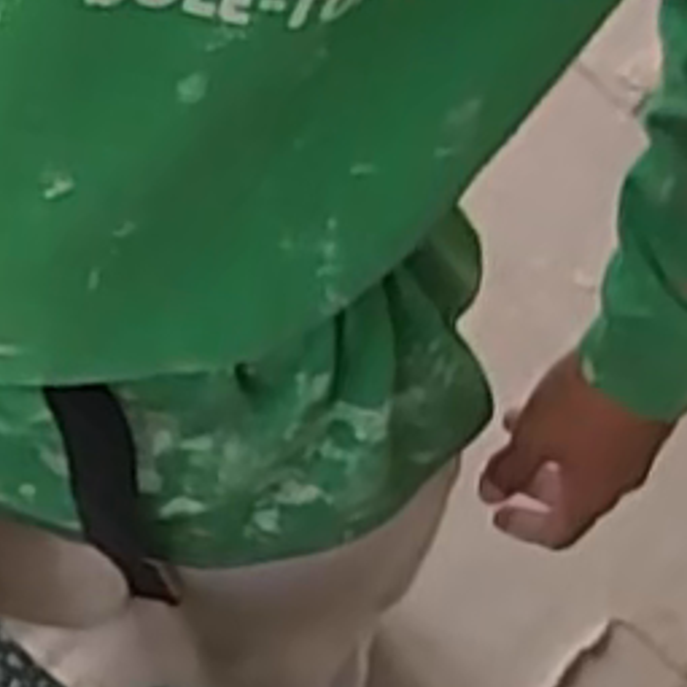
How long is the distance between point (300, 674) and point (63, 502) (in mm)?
409

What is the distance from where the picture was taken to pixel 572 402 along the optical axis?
0.653 m

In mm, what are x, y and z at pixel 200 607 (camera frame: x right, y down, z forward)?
(-75, 139, 794)

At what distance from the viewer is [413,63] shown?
353 mm

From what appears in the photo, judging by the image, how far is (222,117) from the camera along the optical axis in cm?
34.0

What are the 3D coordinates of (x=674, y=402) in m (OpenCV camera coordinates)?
(0.134, 0.025, 0.628)

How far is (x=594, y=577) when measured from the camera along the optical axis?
1403mm

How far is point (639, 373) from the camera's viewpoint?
62.2cm

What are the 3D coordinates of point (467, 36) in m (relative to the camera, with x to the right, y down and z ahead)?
(0.027, -0.067, 0.347)

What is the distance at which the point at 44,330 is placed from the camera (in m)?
0.404

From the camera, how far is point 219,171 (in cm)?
36.2

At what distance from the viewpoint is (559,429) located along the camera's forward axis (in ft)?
2.181

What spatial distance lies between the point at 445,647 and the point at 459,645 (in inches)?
0.50

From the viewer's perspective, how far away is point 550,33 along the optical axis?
352 millimetres
